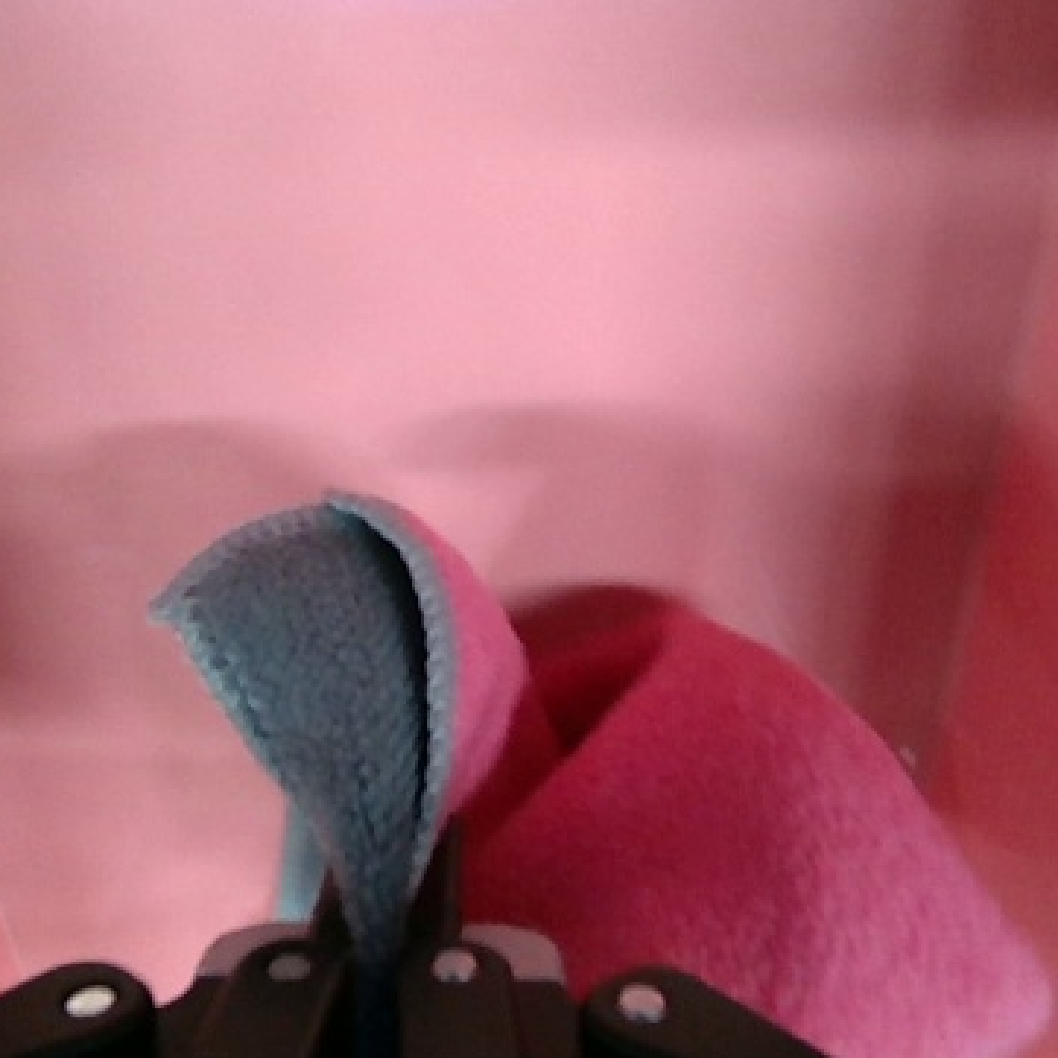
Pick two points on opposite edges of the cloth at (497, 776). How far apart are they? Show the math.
True size ≈ 11.9 cm
Endpoints: (203, 677), (1037, 957)
Apparent size = √((1037 − 203)² + (957 − 677)²) = 880 px
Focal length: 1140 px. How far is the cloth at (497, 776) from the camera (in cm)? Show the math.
Depth = focal length × true size / apparent size = 1140 × 11.9 / 880 = 15.4 cm
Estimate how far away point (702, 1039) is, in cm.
10.5
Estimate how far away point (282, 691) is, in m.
0.138
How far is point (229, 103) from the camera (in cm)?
17.9
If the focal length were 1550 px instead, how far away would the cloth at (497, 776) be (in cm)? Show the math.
Depth = focal length × true size / apparent size = 1550 × 11.9 / 880 = 21.0 cm
